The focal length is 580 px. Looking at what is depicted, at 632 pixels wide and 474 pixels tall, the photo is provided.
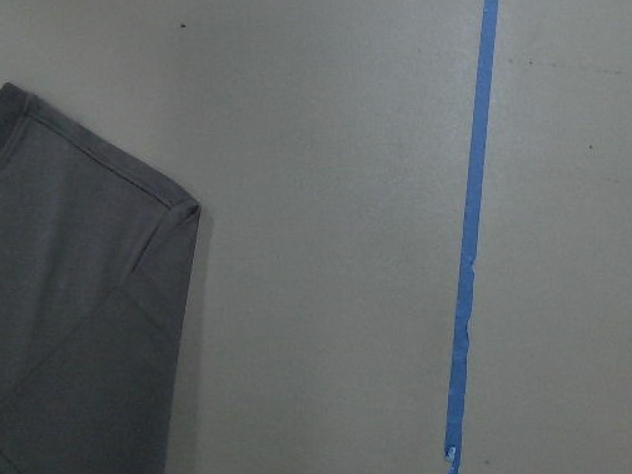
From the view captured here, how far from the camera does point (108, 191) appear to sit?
391 mm

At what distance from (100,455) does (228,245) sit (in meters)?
0.146

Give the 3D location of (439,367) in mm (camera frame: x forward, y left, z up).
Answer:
(355, -77, -81)

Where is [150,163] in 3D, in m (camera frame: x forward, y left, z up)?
(0.395, 0.111, 0.050)

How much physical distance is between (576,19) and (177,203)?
309mm

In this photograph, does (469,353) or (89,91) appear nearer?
(469,353)

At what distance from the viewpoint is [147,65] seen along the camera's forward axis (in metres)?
0.412

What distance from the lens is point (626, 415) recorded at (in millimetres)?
342

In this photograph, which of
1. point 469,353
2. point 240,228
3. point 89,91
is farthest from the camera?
point 89,91

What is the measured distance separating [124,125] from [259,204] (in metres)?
0.109

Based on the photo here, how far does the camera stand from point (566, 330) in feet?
1.168

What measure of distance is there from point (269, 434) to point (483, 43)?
300mm

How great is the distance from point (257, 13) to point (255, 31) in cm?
1.5

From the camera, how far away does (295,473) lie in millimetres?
345

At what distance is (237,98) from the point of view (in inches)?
15.87

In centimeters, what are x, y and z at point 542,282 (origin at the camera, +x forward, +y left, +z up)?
(36.4, -14.5, -2.9)

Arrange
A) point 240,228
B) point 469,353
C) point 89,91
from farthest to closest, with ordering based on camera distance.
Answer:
point 89,91 > point 240,228 > point 469,353

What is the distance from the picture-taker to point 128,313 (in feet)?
1.220

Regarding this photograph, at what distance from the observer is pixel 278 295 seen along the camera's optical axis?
370mm

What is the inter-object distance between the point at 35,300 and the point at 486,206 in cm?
29.6

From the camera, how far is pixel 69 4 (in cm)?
42.5

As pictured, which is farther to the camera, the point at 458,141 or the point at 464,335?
the point at 458,141

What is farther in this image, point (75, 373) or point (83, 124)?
point (83, 124)
